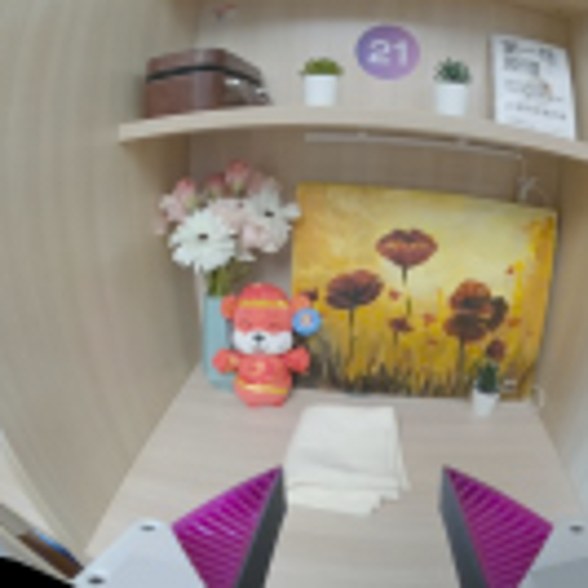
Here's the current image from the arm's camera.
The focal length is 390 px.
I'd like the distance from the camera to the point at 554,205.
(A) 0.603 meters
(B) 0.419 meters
A

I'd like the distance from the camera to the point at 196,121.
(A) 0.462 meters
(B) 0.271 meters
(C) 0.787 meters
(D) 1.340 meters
A

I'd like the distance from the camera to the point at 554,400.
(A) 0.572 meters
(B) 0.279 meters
A

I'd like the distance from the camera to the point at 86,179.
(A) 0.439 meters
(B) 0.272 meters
A

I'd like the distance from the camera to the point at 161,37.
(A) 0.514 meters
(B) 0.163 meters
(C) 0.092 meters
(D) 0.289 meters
A

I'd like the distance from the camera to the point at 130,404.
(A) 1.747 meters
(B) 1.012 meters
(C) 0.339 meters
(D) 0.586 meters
D

